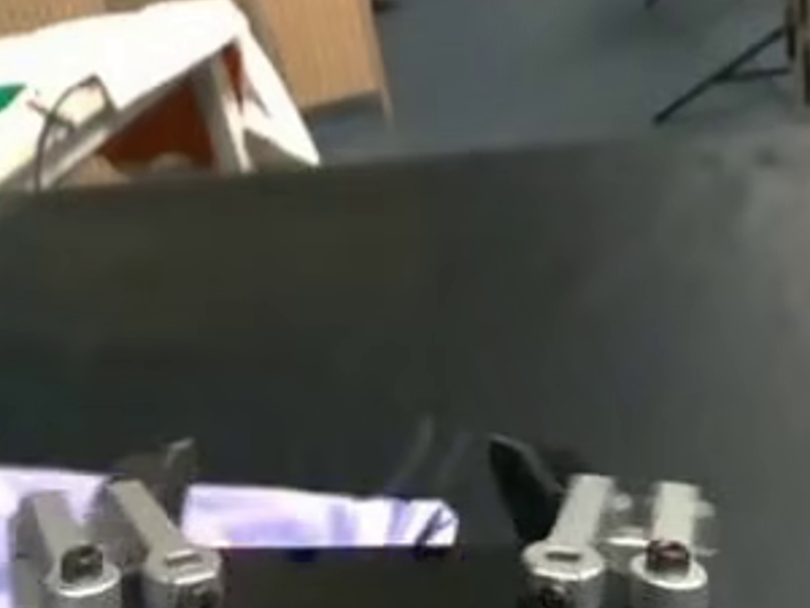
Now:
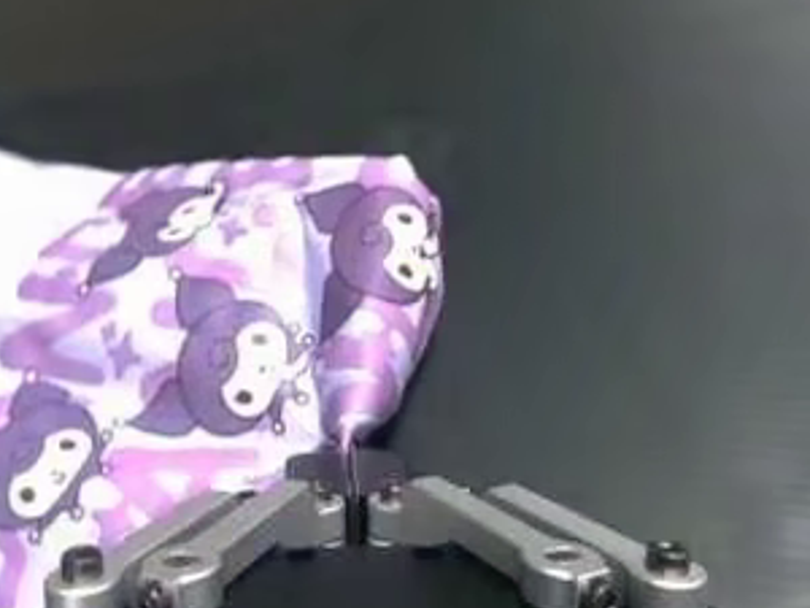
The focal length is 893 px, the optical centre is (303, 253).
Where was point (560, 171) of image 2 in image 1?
[311, 341]
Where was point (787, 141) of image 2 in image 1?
[501, 371]
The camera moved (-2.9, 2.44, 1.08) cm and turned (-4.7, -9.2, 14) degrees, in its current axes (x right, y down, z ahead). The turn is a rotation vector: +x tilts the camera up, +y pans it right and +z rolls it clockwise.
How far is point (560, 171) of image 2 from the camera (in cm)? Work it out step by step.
Match in image 1: (311, 341)
Lens distortion: small
Corrected for the turn = (311, 341) rotated by (4.7, 9.2, -14) degrees = (467, 247)
Disparity in x = 467 − 560 = -93 px
Pixels from centre = 467 − 303 = 164 px
Depth = (focal length × move right − pixels from centre × move ahead) ÷ disparity = (893 × (-2.9) − 164 × 1.08) ÷ (-93) = (-2589.7 − 177.12) ÷ (-93) = -2766.82 ÷ (-93) = 29.8 cm
